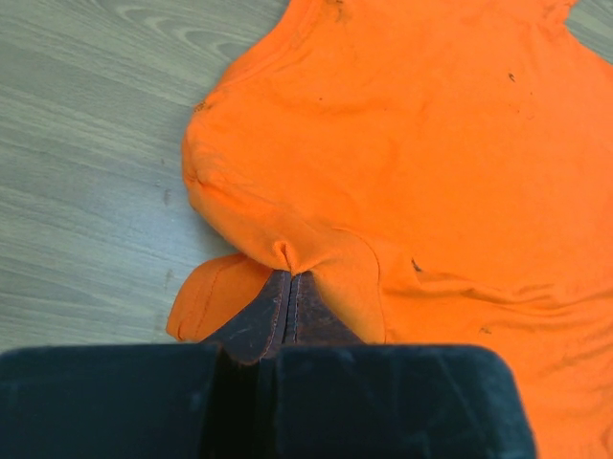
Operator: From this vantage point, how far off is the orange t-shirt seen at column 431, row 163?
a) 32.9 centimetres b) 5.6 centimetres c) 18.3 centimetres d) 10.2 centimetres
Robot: a)
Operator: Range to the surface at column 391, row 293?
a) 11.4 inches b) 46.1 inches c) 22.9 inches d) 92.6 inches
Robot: a)
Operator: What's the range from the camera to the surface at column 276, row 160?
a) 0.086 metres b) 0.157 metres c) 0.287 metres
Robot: c)
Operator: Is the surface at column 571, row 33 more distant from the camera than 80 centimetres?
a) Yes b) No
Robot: b)
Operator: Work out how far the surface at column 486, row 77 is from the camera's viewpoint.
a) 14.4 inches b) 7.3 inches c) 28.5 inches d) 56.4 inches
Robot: a)
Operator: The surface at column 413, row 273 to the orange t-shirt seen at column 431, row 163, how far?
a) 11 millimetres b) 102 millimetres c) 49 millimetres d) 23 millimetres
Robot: b)
